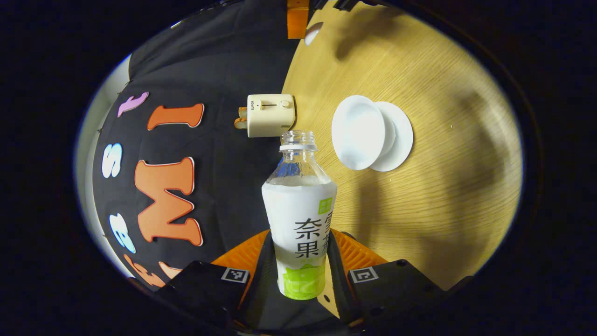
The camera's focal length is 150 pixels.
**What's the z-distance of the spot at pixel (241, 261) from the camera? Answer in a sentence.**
The z-distance from the camera to the spot at pixel (241, 261) is 0.079 meters.

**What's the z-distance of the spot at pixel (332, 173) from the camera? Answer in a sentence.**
The z-distance from the camera to the spot at pixel (332, 173) is 0.298 meters.

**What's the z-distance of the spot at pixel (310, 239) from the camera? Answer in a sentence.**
The z-distance from the camera to the spot at pixel (310, 239) is 0.098 meters.

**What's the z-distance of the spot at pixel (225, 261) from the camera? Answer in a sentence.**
The z-distance from the camera to the spot at pixel (225, 261) is 0.076 meters.

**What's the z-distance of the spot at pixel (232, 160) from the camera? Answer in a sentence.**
The z-distance from the camera to the spot at pixel (232, 160) is 0.533 meters.

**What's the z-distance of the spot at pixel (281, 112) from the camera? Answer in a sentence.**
The z-distance from the camera to the spot at pixel (281, 112) is 0.435 meters.

